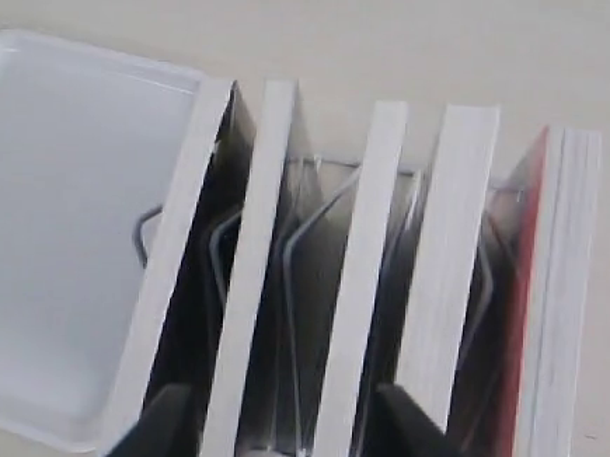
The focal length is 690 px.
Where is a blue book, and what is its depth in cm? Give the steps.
Location: (356, 309)
Opposite edges: (334, 318), (370, 324)
Size in the image = √((370 - 334)² + (324 - 318)²) = 36 px
Actual size ≈ 1.2 cm
Depth = focal length × actual size / size in the image = 690 × 1.2 / 36 = 23.0 cm
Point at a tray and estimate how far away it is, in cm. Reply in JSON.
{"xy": [11, 224], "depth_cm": 47.1}
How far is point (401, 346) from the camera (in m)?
0.21
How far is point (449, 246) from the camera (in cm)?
21.9
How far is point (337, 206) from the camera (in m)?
0.43
